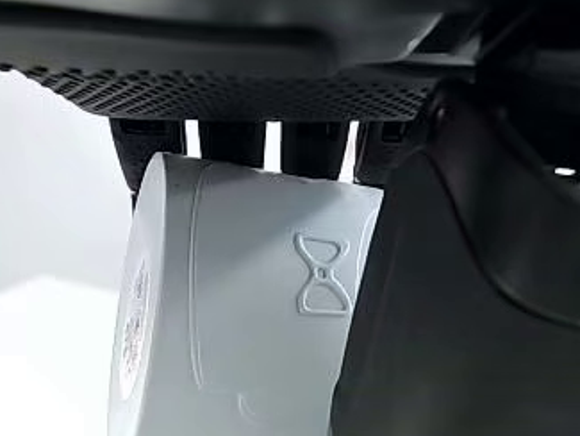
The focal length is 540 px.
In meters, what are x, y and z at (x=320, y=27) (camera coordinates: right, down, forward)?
(0.003, -0.019, 0.055)

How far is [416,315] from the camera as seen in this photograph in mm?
64

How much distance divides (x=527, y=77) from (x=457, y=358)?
1.21 inches

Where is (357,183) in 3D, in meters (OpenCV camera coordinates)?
(0.014, -0.007, 0.113)

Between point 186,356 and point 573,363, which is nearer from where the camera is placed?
point 573,363

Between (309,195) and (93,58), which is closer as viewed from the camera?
(93,58)

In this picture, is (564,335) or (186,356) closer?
(564,335)

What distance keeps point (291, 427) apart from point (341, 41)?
0.218 feet

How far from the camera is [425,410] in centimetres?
6.4

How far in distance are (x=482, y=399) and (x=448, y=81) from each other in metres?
0.036

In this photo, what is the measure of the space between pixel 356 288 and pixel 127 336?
0.046m

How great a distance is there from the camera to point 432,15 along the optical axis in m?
0.054

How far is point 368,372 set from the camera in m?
0.071

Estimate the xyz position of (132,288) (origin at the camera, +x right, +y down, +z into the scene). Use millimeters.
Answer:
(-31, 14, 105)

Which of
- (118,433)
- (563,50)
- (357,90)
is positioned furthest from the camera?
(118,433)

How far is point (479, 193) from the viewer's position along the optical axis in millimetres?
56

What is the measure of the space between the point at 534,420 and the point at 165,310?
57 mm

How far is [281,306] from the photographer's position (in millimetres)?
95

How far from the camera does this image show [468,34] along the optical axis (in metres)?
0.058

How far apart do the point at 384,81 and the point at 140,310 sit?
5.9 centimetres

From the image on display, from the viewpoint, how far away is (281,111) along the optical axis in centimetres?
8.8

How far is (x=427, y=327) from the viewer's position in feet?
0.206

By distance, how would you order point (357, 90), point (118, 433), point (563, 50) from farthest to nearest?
point (118, 433) → point (357, 90) → point (563, 50)
